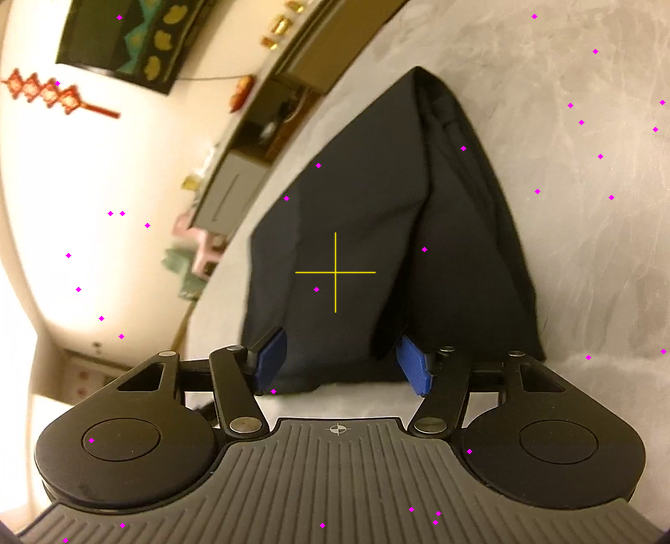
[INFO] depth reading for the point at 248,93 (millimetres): 1391
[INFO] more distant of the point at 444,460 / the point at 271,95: point at 271,95
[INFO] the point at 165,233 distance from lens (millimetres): 2312
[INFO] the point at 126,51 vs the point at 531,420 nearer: point at 531,420
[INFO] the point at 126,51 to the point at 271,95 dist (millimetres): 875
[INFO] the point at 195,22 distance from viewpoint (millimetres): 1064
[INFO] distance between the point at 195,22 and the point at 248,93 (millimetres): 515
